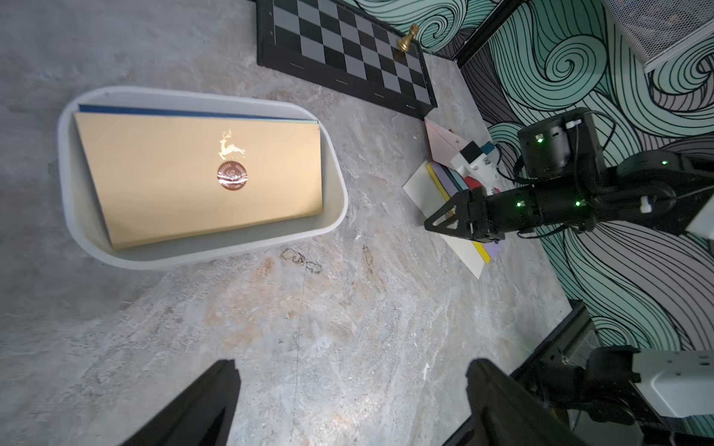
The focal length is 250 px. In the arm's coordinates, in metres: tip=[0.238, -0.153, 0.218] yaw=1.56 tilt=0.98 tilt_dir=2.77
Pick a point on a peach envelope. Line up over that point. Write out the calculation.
Peach envelope: pixel (173, 200)
Going straight down, the gripper lands at: (260, 354)
Offset right in the picture: about -0.108 m
Offset up in the picture: about 0.132 m
Picture right, in the arm's axes = (cos(yaw), sin(yaw)) = (cos(1.56), sin(1.56)) = (0.011, 1.000)
Picture up, in the arm's axes = (-sin(yaw), cos(yaw)) = (-1.000, 0.011)
Move = offset right * picture right + offset up * picture up = -0.108 * (0.011, 1.000) + 0.132 * (-1.000, 0.011) = (-0.133, -0.107) m
Target = tip + move = (0.238, -0.153) + (-0.133, -0.107) = (0.105, -0.260) m
Distance to move = sqrt((-0.133)^2 + (-0.107)^2) = 0.171 m
Lined up before the move (within 0.02 m)? 0.171 >= 0.02, so no
